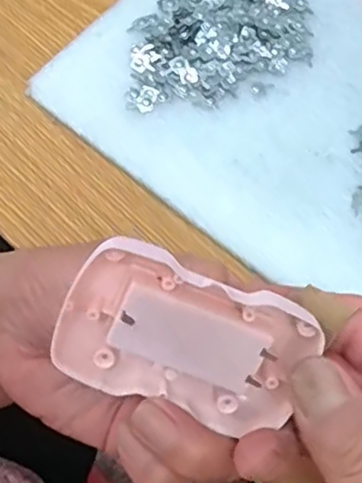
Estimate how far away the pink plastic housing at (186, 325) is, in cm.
21.7
